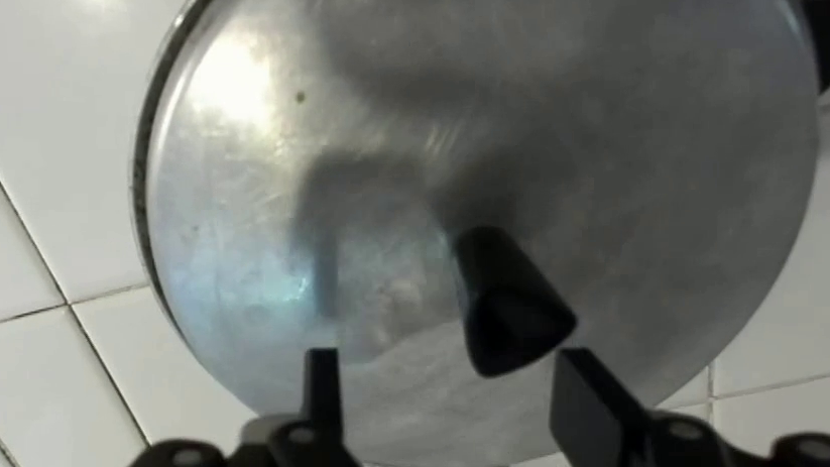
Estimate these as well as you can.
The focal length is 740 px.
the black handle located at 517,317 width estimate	2 cm
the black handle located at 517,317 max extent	3 cm
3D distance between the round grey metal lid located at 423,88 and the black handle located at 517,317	5 cm
